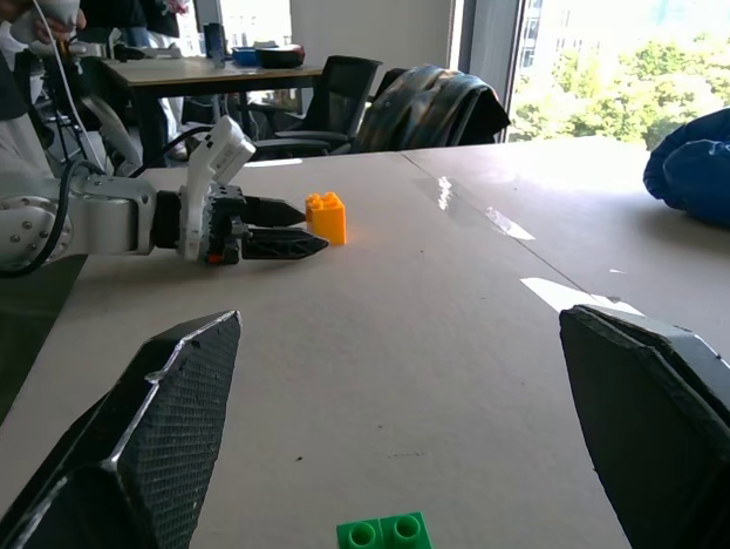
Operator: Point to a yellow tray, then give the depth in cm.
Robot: Not visible
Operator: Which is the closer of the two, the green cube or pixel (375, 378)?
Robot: green cube
